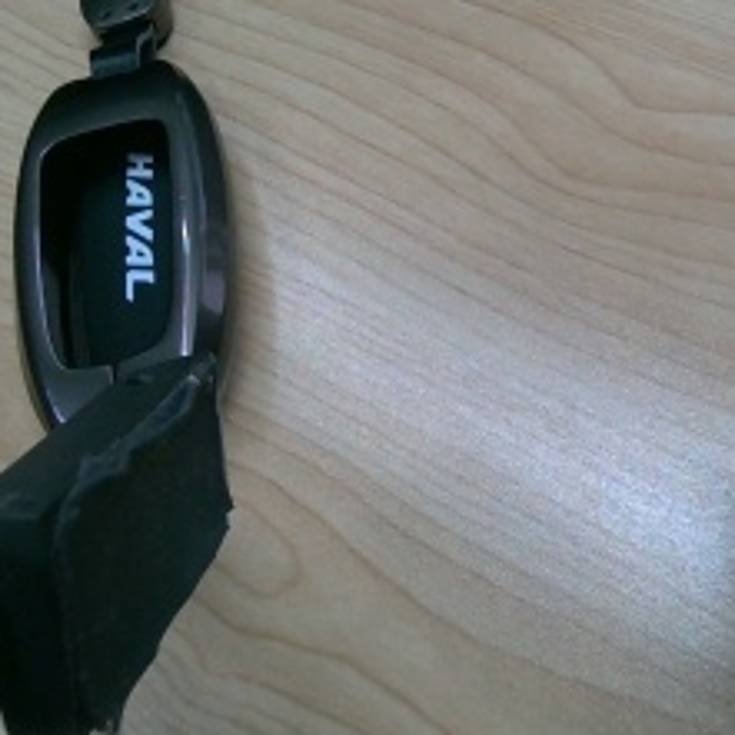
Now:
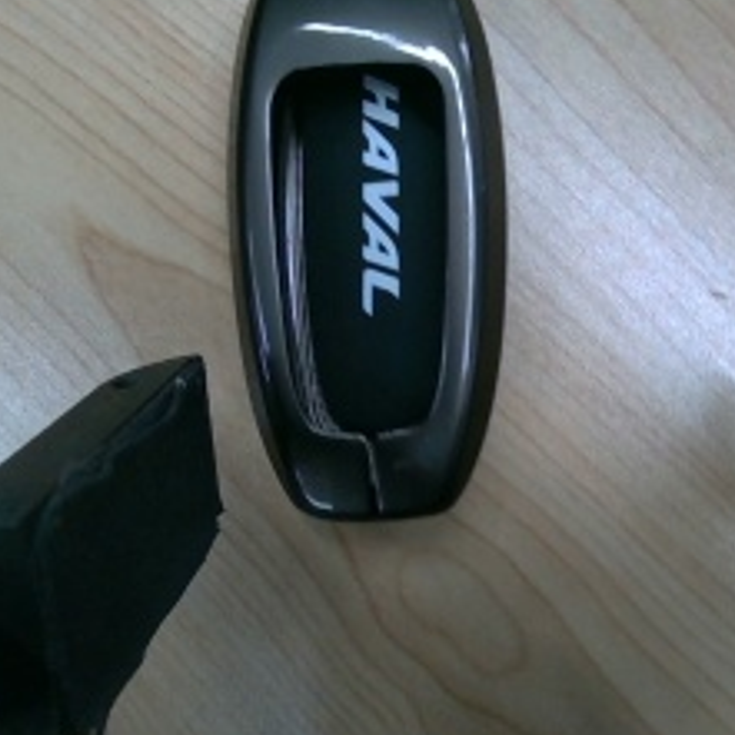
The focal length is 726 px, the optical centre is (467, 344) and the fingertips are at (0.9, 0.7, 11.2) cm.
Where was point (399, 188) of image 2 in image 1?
[153, 213]
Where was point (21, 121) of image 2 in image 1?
out of view
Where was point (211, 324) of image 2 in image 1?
[11, 357]
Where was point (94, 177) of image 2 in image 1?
out of view
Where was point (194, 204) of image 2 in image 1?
[5, 277]
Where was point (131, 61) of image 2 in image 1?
out of view
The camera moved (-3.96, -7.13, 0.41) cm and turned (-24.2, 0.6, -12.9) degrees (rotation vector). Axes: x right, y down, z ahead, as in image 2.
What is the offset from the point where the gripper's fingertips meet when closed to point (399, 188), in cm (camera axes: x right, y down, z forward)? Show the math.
In image 1: (153, 213)
Lens distortion: small
Without the rotation = (153, 213) rotated by (24.2, -0.6, 12.9) degrees = (159, -245)
Parallax in y = -245 - 188 = -433 px
Pixels from centre = -245 - 344 = -589 px
Depth = (focal length × move down - pixels from centre × move ahead) / parallax = (726 × (-7.13) - (-589) × 0.41) / (-433) = (-5176.38 - (-241.49)) / (-433) = -4934.89 / (-433) = 11.4 cm
Right of the camera = (x - centre x) × depth / focal length = (399 - 467) × 11.4 / 726 = -1.1 cm
Down from the camera = (y - centre y) × depth / focal length = (188 - 344) × 11.4 / 726 = -2.4 cm
Offset = (right, down, depth) - fingertips = (-1.1, -2.4, 11.4) - (0.9, 0.7, 11.2) = (-2.0, -3.1, 0.2) cm
Between the fingers? no
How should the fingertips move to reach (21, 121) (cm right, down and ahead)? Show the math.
In image 1: out of view, so can't triangulate
Depth ≈ 12.5 cm
Right of the camera = (x - centre x) × depth / focal length = (21 - 467) × 12.5 / 726 = -7.7 cm
Down from the camera = (y - centre y) × depth / focal length = (121 - 344) × 12.5 / 726 = -3.8 cm
Offset = (right, down, depth) - fingertips = (-7.7, -3.8, 12.5) - (0.9, 0.7, 11.2) = (-8.6, -4.5, 1.3) cm
Between the fingers? no
